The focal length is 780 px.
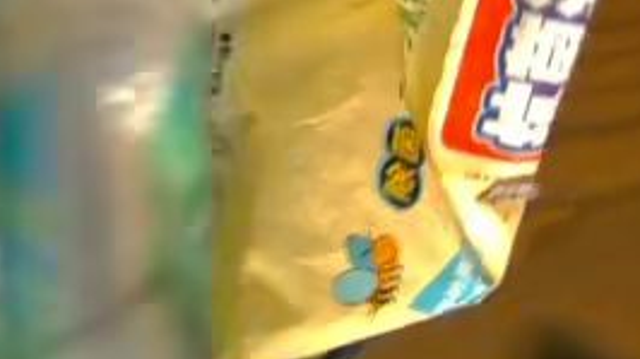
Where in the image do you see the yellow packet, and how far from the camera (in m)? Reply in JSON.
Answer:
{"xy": [453, 49], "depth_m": 0.175}

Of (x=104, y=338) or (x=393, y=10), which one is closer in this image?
(x=104, y=338)

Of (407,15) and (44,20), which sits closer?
(44,20)

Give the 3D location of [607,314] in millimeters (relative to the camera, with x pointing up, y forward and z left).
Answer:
(-56, 356, -119)

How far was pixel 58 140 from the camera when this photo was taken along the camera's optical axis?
11.2 centimetres

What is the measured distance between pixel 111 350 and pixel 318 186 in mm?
70

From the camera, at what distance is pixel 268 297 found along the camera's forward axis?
0.556ft

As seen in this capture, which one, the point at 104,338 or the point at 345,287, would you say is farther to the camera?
the point at 345,287

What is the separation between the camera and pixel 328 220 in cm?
17.6

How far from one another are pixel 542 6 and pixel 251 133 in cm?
6.8

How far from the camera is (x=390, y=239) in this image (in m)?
0.18

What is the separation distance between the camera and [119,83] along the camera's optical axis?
0.11m

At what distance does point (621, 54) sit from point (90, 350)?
9.67 inches

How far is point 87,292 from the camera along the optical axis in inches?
4.63

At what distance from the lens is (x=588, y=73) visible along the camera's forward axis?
295mm

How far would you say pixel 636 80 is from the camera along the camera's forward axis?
1.026ft

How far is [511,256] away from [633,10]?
0.328 feet

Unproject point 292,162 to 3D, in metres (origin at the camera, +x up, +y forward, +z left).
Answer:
(0.004, 0.177, 0.007)
